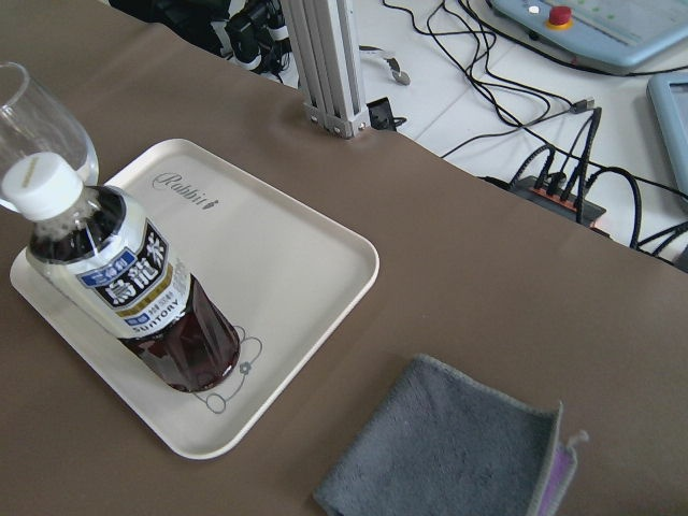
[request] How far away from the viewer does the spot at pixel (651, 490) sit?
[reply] 30.9 cm
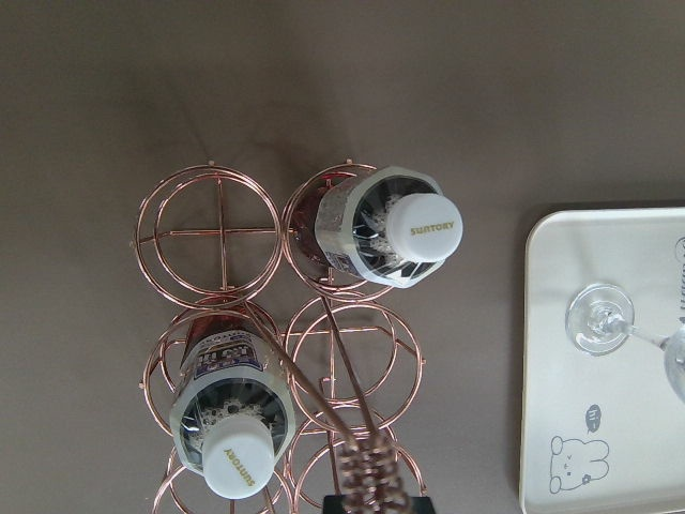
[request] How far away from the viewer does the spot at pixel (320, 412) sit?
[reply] 43.6 cm
